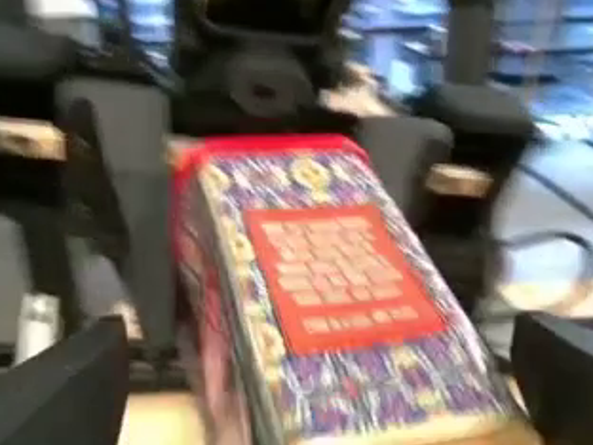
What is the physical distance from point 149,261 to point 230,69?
7.2cm

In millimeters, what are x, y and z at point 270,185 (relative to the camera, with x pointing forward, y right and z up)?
(123, -5, 7)

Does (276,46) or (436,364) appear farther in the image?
(276,46)

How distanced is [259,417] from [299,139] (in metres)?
0.07

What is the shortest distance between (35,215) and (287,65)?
0.10 meters

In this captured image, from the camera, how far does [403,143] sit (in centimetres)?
18.3

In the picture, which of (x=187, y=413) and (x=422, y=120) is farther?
(x=187, y=413)

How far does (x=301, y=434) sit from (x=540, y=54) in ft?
16.14

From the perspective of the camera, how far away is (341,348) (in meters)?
0.10

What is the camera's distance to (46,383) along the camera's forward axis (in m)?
0.08

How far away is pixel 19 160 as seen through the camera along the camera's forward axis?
18.9cm

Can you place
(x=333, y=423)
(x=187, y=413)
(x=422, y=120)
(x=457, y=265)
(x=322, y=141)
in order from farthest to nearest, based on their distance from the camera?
1. (x=187, y=413)
2. (x=457, y=265)
3. (x=422, y=120)
4. (x=322, y=141)
5. (x=333, y=423)

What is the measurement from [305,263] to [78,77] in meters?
0.10

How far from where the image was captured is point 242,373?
0.307 ft

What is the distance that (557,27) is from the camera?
4.43 metres

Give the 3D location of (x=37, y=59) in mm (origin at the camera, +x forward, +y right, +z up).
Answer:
(166, -70, 44)

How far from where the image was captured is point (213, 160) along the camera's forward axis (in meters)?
0.13

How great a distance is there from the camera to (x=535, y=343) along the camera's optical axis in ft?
0.35

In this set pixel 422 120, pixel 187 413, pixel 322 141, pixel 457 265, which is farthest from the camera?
pixel 187 413

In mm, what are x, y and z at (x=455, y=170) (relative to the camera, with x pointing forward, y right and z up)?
(201, 51, 17)

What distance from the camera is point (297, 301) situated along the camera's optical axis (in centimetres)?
10.1

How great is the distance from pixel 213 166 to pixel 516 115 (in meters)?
0.11

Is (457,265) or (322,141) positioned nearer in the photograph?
(322,141)
